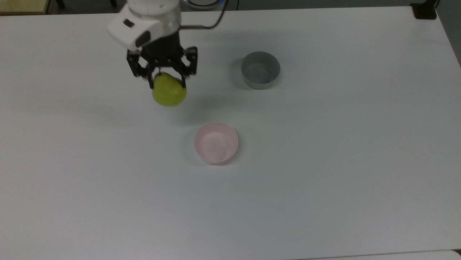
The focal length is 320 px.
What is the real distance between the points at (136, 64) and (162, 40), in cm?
11.0
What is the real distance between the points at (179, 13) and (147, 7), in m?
0.068
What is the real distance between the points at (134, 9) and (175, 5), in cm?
6.7
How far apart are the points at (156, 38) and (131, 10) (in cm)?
6.4
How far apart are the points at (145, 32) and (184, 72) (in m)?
0.167
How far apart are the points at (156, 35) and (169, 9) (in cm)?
4.9
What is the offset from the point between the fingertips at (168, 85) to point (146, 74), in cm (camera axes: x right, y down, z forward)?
-3.5, -1.5, -5.2
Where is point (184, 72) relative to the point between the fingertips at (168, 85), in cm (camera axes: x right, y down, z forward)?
4.4, -2.0, -4.6
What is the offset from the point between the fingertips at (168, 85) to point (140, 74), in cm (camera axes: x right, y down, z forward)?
-5.0, -1.5, -4.5
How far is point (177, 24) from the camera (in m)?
0.571
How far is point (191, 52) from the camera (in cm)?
65.2
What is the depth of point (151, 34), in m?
0.543
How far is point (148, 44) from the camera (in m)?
0.589
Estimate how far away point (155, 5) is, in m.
0.512
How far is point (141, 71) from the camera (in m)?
0.683
